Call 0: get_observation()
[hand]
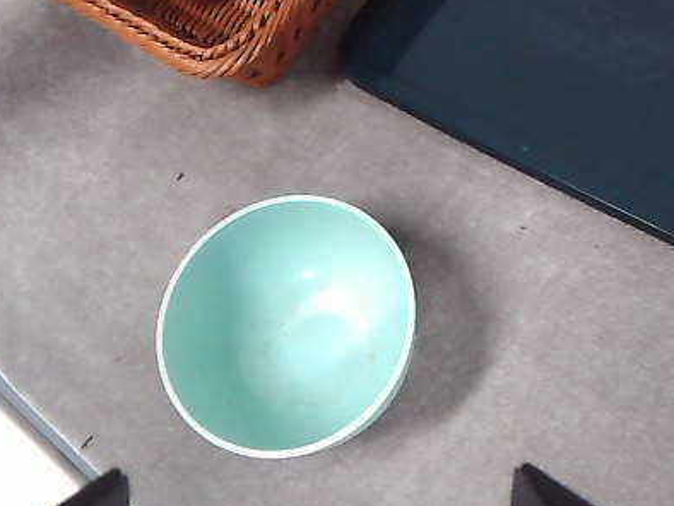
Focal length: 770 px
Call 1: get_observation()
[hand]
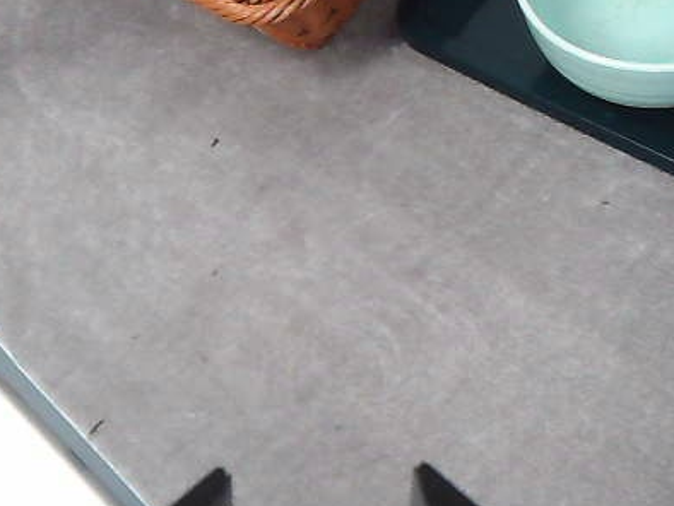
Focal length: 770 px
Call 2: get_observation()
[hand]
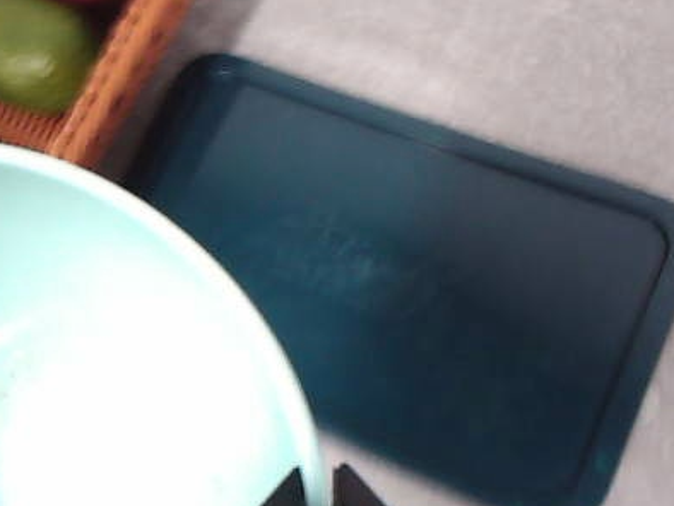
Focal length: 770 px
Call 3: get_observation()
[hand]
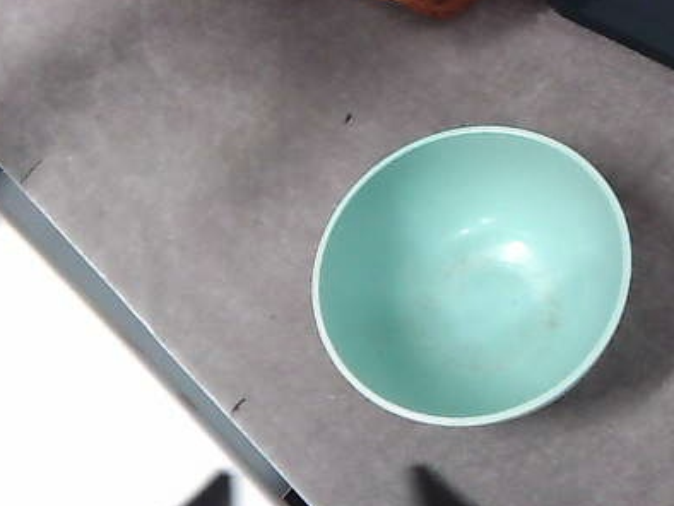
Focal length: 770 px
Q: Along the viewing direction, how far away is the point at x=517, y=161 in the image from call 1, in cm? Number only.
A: 35
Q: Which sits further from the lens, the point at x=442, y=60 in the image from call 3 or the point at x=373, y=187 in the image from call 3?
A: point at x=442, y=60 in the image from call 3
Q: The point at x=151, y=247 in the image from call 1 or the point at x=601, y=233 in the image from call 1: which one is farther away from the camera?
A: point at x=151, y=247 in the image from call 1
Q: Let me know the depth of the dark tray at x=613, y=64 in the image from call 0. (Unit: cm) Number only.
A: 39
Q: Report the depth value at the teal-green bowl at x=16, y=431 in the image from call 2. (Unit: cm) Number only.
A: 16
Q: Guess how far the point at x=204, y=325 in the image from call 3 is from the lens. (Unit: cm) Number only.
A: 39
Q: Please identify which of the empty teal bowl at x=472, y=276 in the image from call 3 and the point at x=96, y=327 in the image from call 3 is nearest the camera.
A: empty teal bowl at x=472, y=276 in the image from call 3
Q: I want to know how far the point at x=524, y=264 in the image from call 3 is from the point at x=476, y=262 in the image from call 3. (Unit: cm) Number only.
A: 2
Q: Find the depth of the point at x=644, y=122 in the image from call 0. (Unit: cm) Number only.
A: 37
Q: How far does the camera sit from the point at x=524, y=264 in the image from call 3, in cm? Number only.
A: 34
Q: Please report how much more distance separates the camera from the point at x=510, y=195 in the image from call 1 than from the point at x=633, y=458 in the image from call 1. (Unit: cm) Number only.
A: 6
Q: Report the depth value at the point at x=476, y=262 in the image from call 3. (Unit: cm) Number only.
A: 34
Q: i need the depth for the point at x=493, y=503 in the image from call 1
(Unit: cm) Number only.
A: 29
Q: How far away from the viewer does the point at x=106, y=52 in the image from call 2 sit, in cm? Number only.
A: 35
